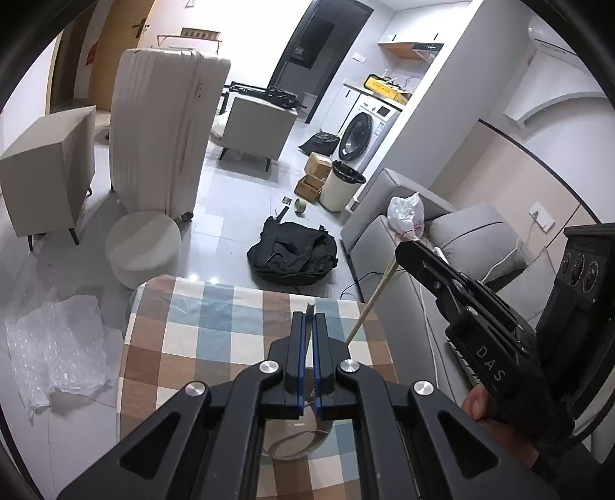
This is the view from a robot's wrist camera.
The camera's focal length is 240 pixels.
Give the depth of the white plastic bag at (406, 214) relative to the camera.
0.948m
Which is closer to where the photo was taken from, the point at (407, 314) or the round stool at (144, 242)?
the round stool at (144, 242)
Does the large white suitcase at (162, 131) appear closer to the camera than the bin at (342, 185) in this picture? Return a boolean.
true
